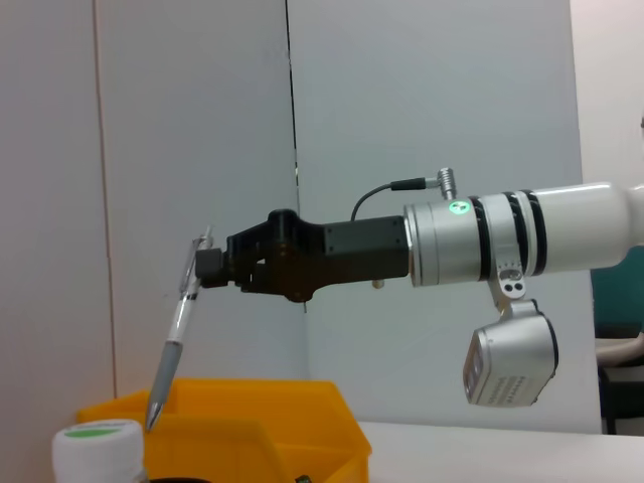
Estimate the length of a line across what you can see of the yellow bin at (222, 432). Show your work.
Real size: about 18.8 cm
Opposite edges: (152, 431), (360, 431)
Size in the image = 360 - 152 = 208 px
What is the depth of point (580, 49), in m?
2.287
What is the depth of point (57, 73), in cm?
53.8
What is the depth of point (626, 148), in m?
2.243
